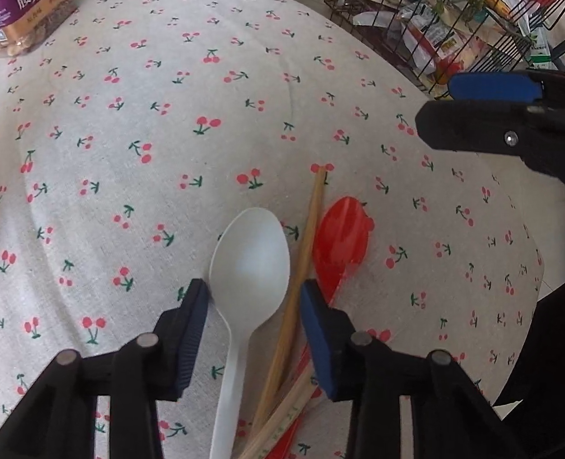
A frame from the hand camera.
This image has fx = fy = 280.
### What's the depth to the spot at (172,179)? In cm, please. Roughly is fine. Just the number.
14

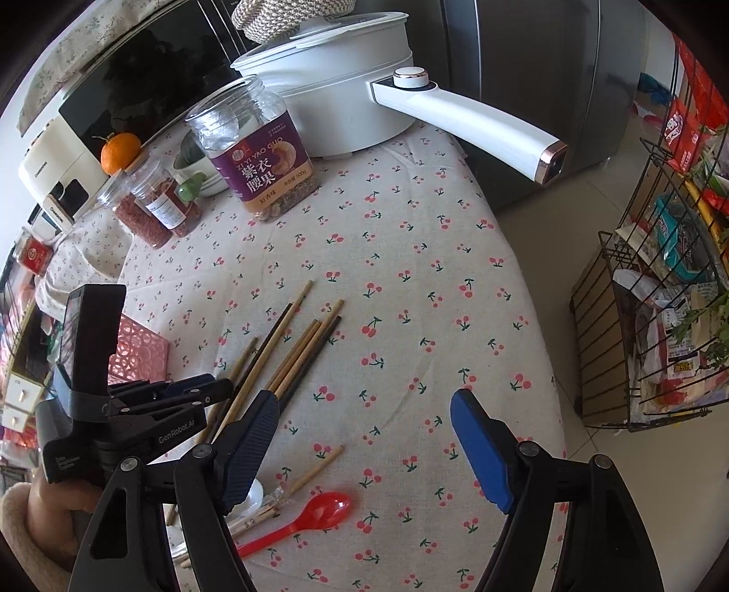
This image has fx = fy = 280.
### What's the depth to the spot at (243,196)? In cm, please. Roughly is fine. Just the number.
26

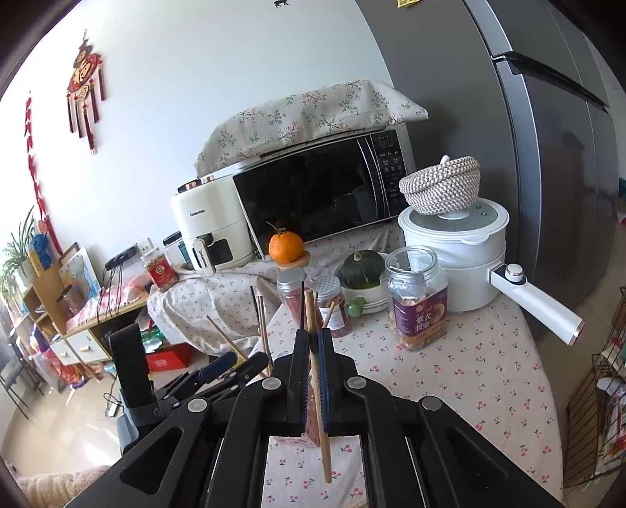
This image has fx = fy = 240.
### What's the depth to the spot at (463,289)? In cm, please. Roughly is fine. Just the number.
38

